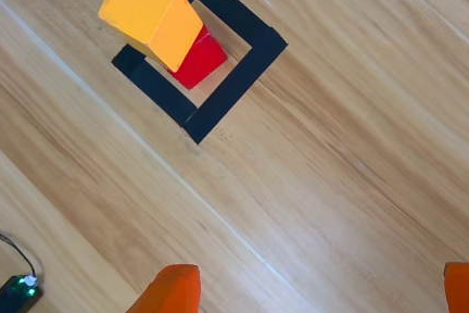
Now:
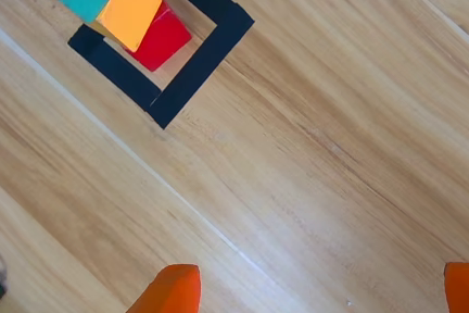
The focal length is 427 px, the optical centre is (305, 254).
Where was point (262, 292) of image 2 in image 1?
[286, 303]
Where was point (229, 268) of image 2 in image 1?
[256, 279]
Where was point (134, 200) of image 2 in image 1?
[167, 211]
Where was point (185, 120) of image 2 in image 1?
[218, 136]
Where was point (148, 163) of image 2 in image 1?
[182, 176]
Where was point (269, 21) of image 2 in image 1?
[302, 44]
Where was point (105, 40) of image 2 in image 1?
[146, 60]
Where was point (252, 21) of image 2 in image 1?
[285, 44]
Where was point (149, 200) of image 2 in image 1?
[181, 211]
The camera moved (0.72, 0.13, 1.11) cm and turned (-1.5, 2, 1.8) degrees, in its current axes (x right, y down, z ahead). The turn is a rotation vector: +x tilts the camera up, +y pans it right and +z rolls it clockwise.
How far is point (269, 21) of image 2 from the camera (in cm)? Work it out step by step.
Match in image 1: (302, 44)
Lens distortion: small
Corrected for the turn = (302, 44) rotated by (1.5, -2, -1.8) degrees = (280, 30)
Disparity in x = 280 − 269 = 11 px
Pixels from centre = 280 − 305 = -25 px
Depth = (focal length × move right − pixels from centre × move ahead) ÷ disparity = (427 × 0.72 − (-25) × 1.11) ÷ 11 = (307.44 − (-27.75)) ÷ 11 = 335.19 ÷ 11 = 30.5 cm
